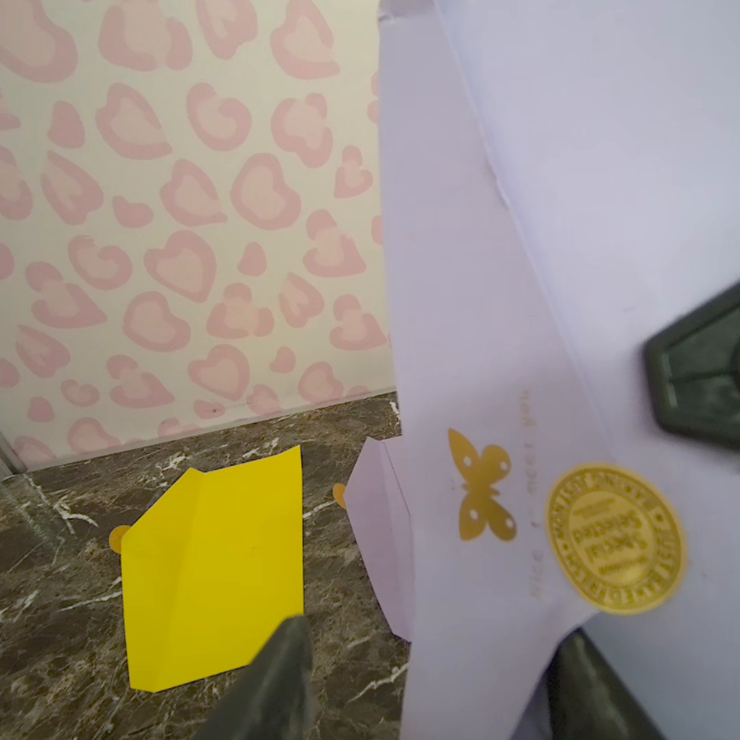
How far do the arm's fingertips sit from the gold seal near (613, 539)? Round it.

4 centimeters

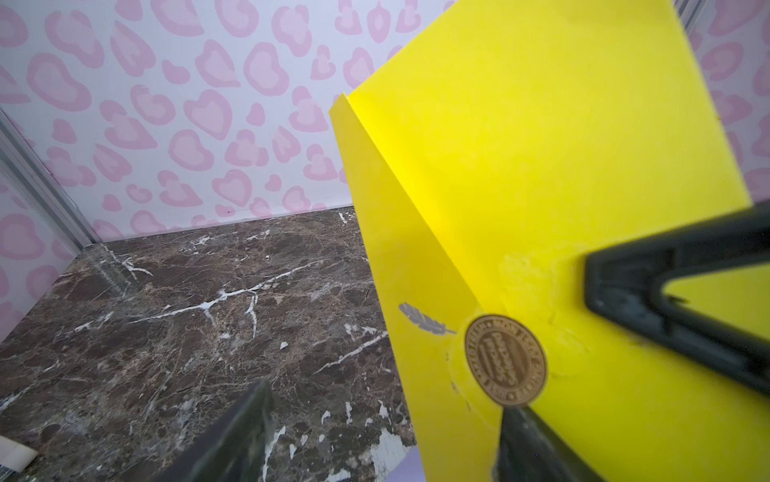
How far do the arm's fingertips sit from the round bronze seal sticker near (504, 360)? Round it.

5 centimeters

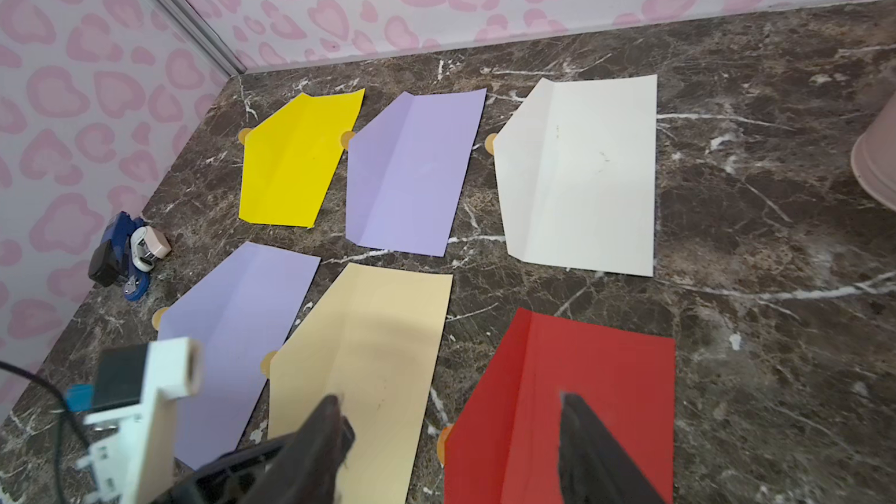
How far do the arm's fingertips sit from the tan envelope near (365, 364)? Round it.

31 centimeters

